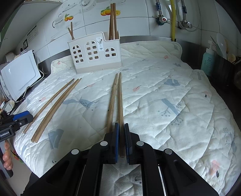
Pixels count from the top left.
What is the depth separation between the surface at (147, 175) and the held chopstick @ (120, 105), the farther of the two, in millimeters? Number only.

122

From this vantage point, how far off is the surface at (82, 42), in millimeters? Number only.

255

Do you think the surface at (65, 62) or the surface at (174, 99) is closer to the camera?

surface at (174, 99)

Depth of the surface at (45, 124) from the viewer, in millimeters? Number only.

149

How far back from the lens is the surface at (108, 125), in millimeters? Number only.

136

Need depth of the surface at (61, 89) from the camera. (Unit: millimeters) Number only.

255

